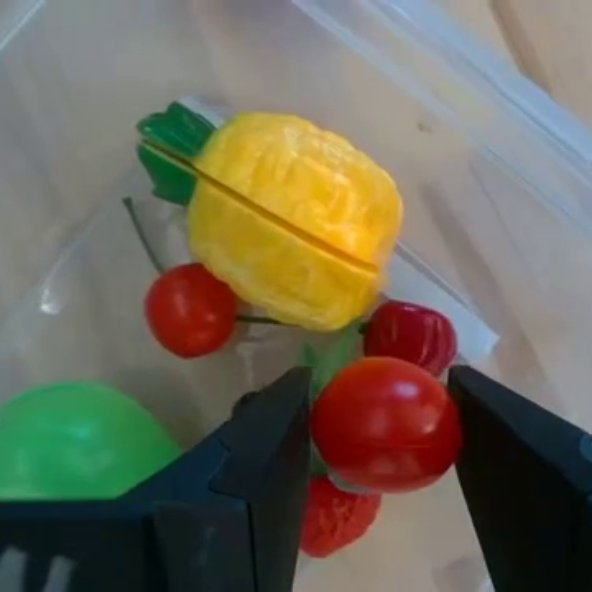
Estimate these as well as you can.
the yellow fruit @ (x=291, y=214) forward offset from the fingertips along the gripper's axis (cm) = 2.4
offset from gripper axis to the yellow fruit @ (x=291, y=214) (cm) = left 1.9, then up 3.1
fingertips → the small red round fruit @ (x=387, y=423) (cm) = 2.2
